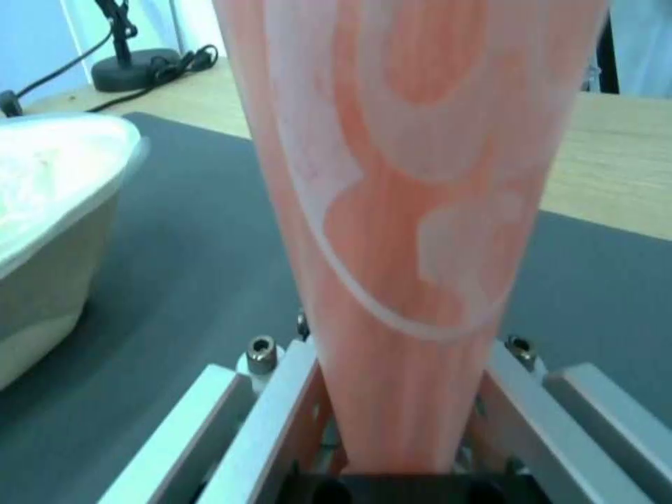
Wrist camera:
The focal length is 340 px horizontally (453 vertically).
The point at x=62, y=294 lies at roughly 0.158 meters from the camera.
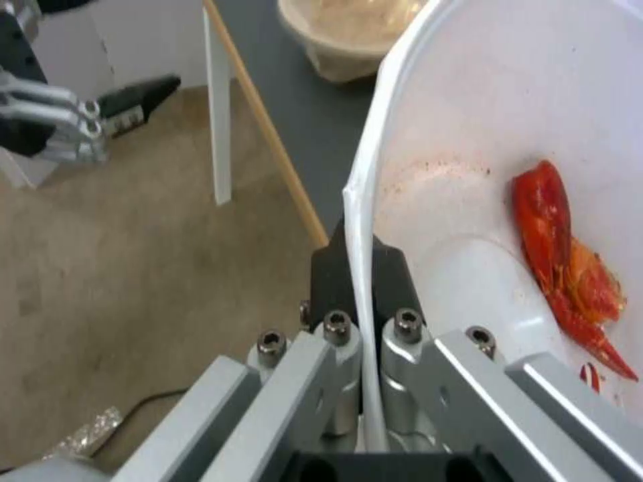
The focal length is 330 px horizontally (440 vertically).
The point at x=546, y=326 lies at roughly 0.191 meters from the camera.
